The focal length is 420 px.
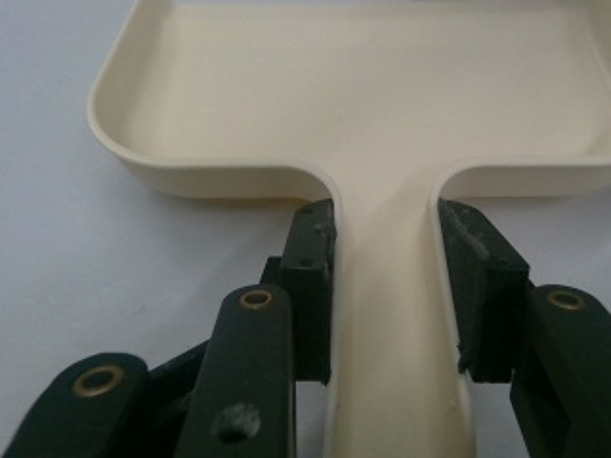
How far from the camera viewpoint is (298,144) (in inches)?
4.91

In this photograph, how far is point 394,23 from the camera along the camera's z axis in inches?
6.19

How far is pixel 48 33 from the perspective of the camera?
18.3 centimetres

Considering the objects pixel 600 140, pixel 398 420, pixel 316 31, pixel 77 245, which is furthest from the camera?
pixel 316 31

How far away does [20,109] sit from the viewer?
16.4 centimetres

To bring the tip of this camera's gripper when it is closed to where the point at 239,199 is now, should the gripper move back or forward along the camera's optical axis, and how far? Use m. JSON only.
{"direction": "forward", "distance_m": 0.019}

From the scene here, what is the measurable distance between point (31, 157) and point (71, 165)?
15mm

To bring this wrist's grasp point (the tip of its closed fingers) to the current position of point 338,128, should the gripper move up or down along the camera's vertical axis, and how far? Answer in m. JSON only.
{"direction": "up", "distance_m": 0.033}

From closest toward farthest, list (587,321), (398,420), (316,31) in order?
(587,321) → (398,420) → (316,31)

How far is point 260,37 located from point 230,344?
0.132 m

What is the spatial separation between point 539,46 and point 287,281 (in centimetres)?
13.1

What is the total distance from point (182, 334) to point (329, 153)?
0.066 metres

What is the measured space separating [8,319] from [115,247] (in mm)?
34

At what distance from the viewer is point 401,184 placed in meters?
0.111

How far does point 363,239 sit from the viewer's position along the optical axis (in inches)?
4.02

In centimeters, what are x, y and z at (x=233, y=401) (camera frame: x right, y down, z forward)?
(-0.9, 2.1, 5.2)

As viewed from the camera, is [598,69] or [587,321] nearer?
[587,321]

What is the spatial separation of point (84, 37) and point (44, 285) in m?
0.109

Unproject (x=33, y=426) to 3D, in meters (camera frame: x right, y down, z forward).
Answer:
(-0.032, 0.023, 0.052)

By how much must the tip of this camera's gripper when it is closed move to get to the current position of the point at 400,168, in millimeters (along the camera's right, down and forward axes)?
(7, -19, 4)

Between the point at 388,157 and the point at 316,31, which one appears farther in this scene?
the point at 316,31

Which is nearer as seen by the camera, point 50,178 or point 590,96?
point 590,96

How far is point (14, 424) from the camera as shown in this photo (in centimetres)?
11.4

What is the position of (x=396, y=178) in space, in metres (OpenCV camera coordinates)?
(0.025, -0.014, 0.112)

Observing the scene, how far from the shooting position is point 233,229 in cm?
13.2

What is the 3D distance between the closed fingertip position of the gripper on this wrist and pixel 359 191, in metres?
0.013

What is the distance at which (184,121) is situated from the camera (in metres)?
0.137
